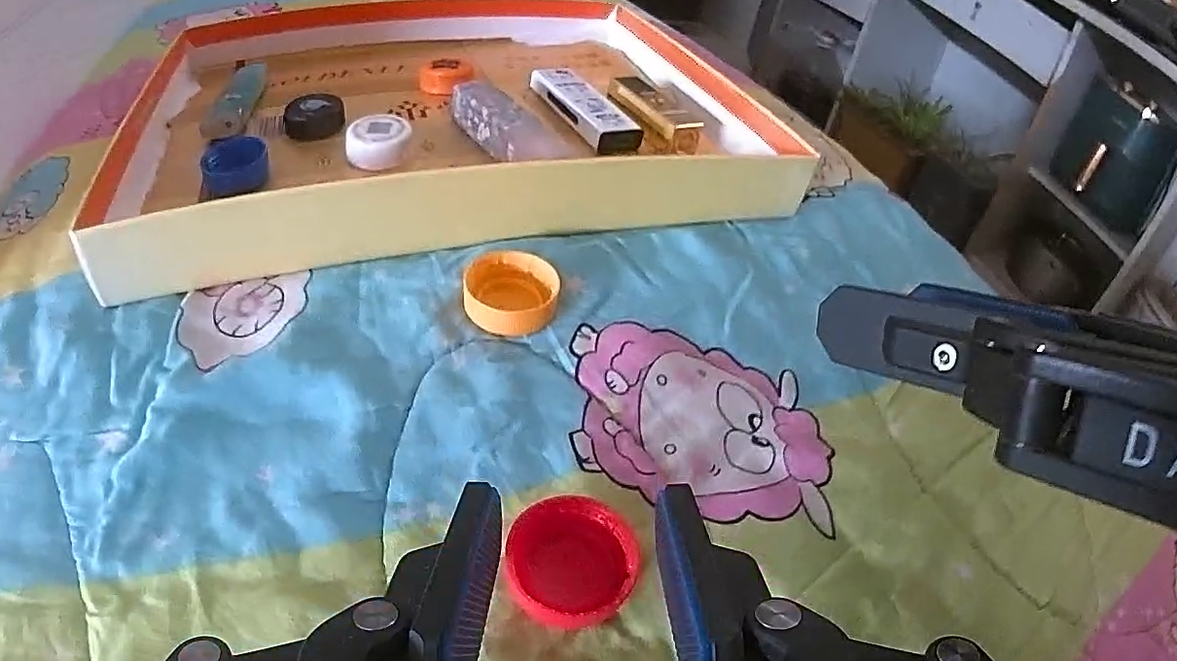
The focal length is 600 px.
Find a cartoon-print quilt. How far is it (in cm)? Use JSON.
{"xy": [104, 487], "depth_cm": 12.2}
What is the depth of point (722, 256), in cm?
23.2
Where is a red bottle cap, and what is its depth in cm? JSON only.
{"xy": [574, 562], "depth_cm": 13.2}
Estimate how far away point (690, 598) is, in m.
0.085
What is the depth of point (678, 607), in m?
0.091
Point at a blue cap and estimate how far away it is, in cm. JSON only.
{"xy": [233, 167], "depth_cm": 20.9}
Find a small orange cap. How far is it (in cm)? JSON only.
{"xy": [509, 290], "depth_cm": 19.3}
